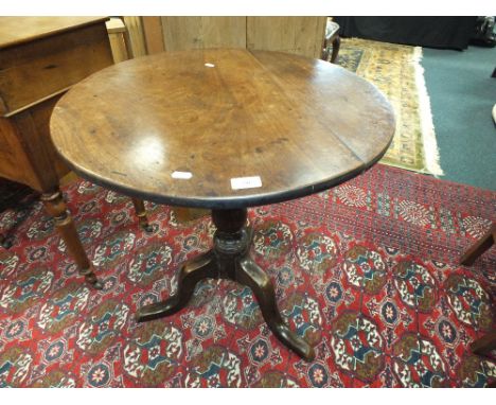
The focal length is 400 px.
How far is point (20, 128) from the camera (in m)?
1.078
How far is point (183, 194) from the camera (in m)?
0.755
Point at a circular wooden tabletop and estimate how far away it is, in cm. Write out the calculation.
Pixel: (222, 128)
Edges: (53, 128), (393, 125)
Size in the image = sqrt((393 - 53)^2 + (128 - 125)^2) = 340 px
True size: about 79.0 cm
Depth = focal length * true size / size in the image = 400 * 79.0 / 340 = 92.9 cm
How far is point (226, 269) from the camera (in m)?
1.278
